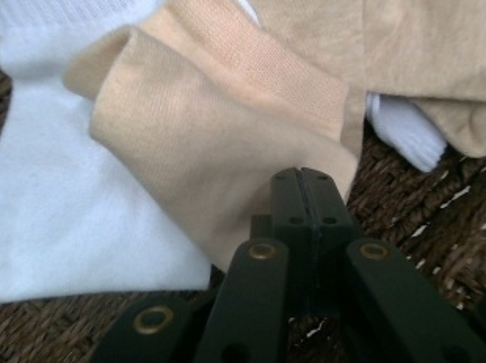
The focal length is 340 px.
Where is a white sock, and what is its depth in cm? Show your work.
Position in the image: (403, 127)
Edge pixels: (390, 144), (417, 110)
Apparent size = sqrt((417 - 390)^2 + (144 - 110)^2) = 43 px
Real size ≈ 1.9 cm
Distance = focal length * real size / apparent size = 340 * 1.9 / 43 = 15.0 cm
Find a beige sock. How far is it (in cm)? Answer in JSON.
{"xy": [218, 111], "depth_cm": 9.3}
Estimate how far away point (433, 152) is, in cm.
15.4
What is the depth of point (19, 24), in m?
0.105
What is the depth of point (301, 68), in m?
0.119
